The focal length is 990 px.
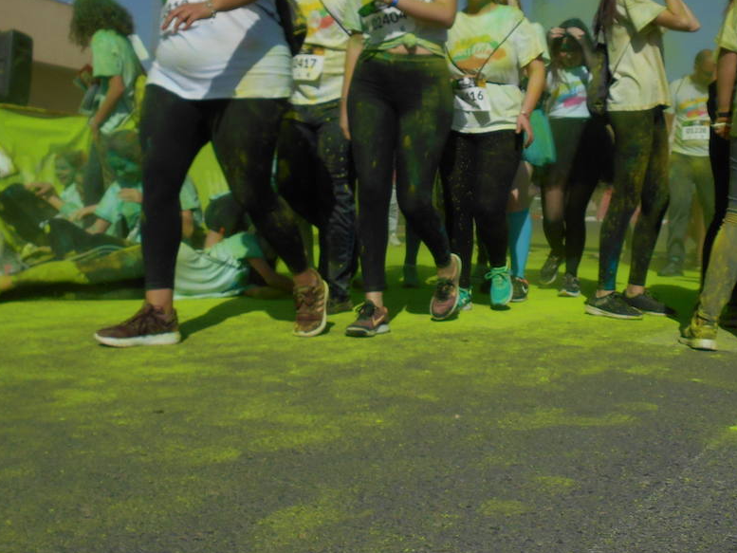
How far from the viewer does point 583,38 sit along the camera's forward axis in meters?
5.22

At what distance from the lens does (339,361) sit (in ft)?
11.2

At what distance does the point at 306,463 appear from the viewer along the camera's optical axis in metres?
2.21

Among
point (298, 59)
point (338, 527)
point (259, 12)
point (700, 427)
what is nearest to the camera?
point (338, 527)

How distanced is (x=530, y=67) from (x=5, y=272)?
2806mm

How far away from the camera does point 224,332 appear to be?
4.08 metres

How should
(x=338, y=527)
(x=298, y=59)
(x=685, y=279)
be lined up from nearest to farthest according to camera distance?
(x=338, y=527) < (x=298, y=59) < (x=685, y=279)

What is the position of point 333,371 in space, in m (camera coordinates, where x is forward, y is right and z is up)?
(3.25, -0.11, -0.30)

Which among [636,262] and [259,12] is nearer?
[259,12]

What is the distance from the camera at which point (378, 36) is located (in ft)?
13.2

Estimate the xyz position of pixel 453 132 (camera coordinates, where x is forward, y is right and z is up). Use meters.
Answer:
(4.85, 0.43, 0.72)

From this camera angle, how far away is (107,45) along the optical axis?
19.2 feet

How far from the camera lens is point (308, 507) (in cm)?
192

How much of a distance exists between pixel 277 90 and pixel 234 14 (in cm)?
32

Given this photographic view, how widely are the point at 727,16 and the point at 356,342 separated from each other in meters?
1.99

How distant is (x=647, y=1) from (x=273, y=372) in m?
2.74

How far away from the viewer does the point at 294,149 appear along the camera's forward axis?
189 inches

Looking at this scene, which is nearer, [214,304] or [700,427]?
[700,427]

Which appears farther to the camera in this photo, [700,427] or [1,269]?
[1,269]

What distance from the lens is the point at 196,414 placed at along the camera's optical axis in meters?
2.65

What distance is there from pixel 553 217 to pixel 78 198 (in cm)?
301

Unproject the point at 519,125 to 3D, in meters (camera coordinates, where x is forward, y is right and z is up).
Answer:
(4.78, 0.74, 0.74)

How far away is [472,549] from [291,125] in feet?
10.8
